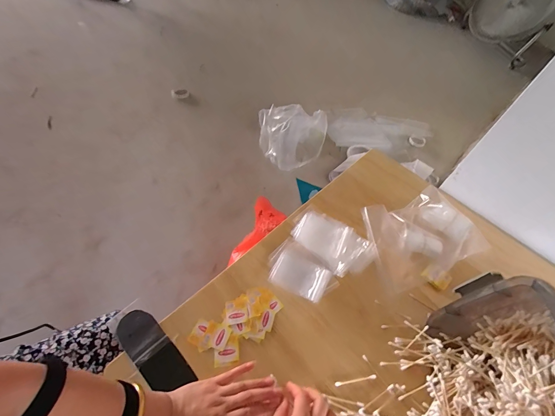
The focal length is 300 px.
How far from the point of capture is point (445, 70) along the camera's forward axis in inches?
93.25

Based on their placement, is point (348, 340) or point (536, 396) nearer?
point (536, 396)

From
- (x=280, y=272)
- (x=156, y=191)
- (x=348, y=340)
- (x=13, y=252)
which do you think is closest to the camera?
(x=348, y=340)

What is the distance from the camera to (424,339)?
1.757ft

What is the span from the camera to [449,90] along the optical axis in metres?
2.341

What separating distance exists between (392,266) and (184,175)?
3.825 feet

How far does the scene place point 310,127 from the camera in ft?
4.695

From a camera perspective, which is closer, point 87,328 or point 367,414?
point 367,414

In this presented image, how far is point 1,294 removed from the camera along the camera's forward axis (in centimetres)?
99.6

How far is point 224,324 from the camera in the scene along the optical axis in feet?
1.795

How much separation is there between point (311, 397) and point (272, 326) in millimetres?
136

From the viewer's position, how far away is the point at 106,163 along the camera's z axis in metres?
1.636

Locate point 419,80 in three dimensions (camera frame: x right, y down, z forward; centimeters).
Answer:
(111.7, -100.6, 239.4)

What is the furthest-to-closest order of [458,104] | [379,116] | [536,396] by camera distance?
[458,104] → [379,116] → [536,396]

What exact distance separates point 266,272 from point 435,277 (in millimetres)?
336

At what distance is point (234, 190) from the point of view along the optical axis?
1.397m

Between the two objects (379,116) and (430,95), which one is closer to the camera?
(379,116)

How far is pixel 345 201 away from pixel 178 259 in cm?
80.0

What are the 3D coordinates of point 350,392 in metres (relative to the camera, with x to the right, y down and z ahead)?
(0.120, 0.302, 0.499)

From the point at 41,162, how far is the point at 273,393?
1.644 metres

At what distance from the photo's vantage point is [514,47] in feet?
6.917

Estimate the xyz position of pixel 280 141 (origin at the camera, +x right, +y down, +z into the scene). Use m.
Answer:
(0.016, -0.293, 1.348)

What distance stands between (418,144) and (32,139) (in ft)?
6.367
